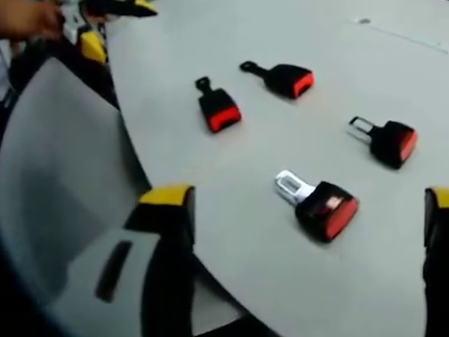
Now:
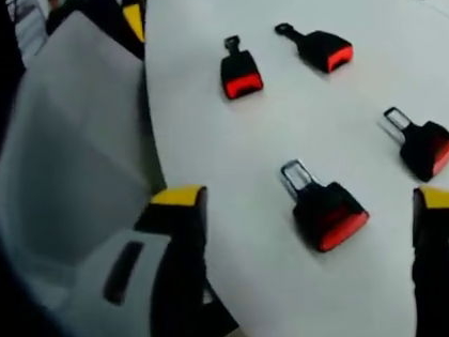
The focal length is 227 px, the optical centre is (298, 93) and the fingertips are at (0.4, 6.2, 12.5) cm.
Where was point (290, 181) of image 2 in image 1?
[283, 189]
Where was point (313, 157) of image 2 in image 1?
[298, 165]
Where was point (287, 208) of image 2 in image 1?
[286, 211]
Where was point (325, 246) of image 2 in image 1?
[328, 236]
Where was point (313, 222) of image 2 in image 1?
[313, 218]
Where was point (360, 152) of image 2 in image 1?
[336, 156]
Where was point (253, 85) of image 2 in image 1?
[233, 117]
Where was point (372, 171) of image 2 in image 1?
[350, 169]
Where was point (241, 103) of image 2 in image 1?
[224, 134]
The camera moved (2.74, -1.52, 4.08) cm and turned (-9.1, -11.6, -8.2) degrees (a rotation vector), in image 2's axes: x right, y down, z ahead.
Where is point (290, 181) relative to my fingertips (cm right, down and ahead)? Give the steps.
Same point in image 1: (283, 189)
Lens distortion: too large to triangulate
Estimated depth ≈ 19.8 cm
Right of the camera ≈ -0.7 cm
Down from the camera ≈ 8.1 cm
From the fingertips = (right, down, depth) − fingertips = (-0.7, 8.1, 19.8) − (0.4, 6.2, 12.5) = (-1.1, 1.9, 7.3) cm
Is that point where the fingertips would close? no
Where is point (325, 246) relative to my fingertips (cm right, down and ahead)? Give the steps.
Same point in image 1: (328, 236)
Lens distortion: too large to triangulate
Estimated depth ≈ 14.1 cm
Right of the camera ≈ 2.1 cm
Down from the camera ≈ 11.5 cm
From the fingertips = (right, down, depth) − fingertips = (2.1, 11.5, 14.1) − (0.4, 6.2, 12.5) = (1.7, 5.3, 1.6) cm
Is that point where the fingertips would close? no
